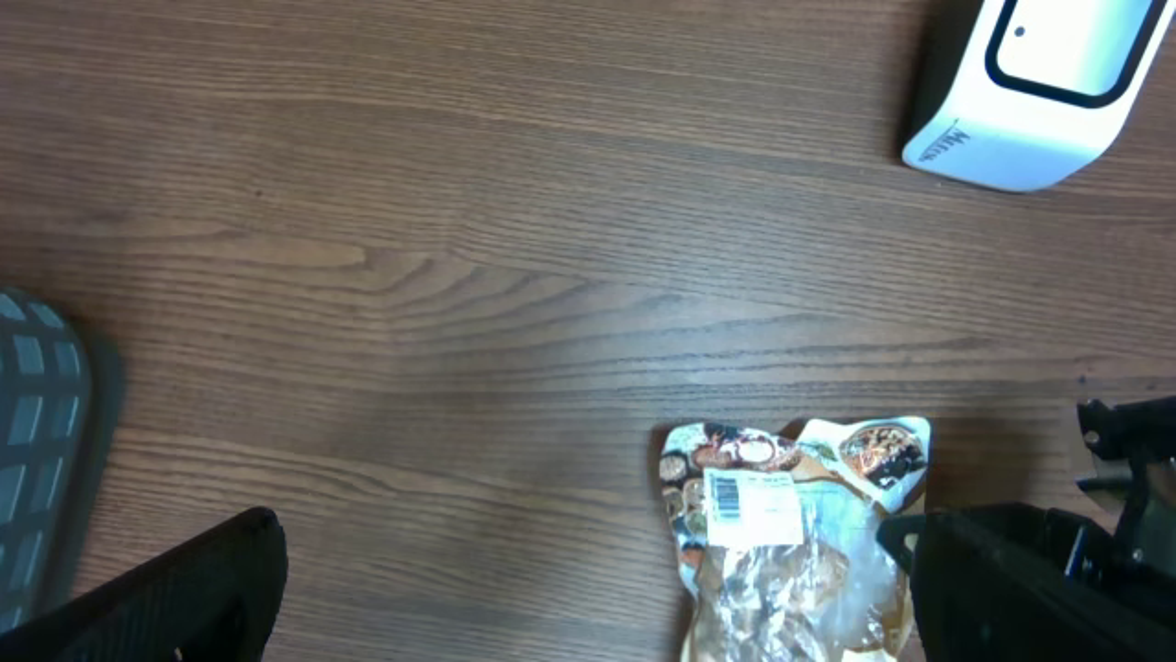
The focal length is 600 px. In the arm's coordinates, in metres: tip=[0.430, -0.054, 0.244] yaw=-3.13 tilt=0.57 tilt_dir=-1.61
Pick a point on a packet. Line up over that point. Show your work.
Packet: pixel (781, 502)
Going straight down, the gripper lands at: (574, 439)
Error right in the image ~ 0.113 m
Error up in the image ~ -0.032 m
Image right, in the arm's axes = (cos(yaw), sin(yaw)) = (cos(-3.13), sin(-3.13)) = (-1.000, -0.012)
Image up, in the arm's axes = (-sin(yaw), cos(yaw)) = (0.012, -1.000)
Move = error right * image right + error up * image up = 0.113 * (-1.000, -0.012) + (-0.032) * (0.012, -1.000) = (-0.113, 0.031) m
New position = tip + move = (0.430, -0.054) + (-0.113, 0.031) = (0.317, -0.023) m
Distance to move = sqrt((-0.113)**2 + 0.031**2) = 0.117 m
Lined up already (within 0.02 m)? 0.117 >= 0.02, so no
